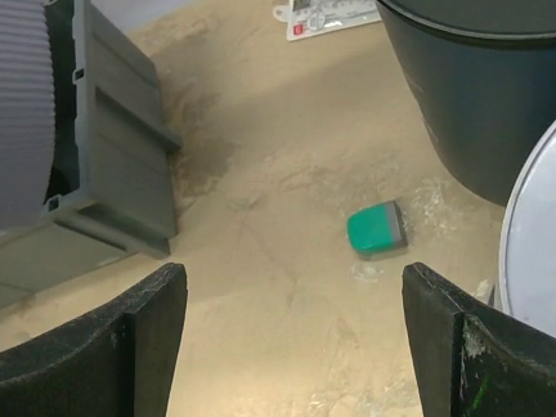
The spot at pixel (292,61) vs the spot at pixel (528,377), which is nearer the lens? The spot at pixel (528,377)
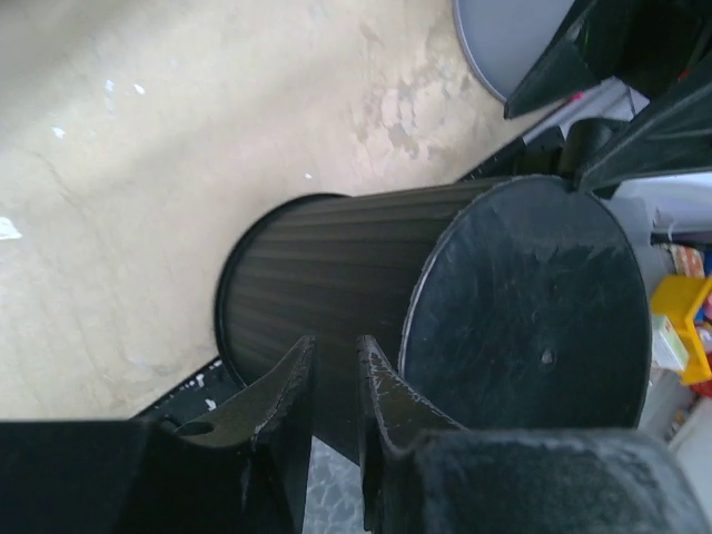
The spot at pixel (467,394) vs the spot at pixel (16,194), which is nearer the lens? The spot at pixel (467,394)
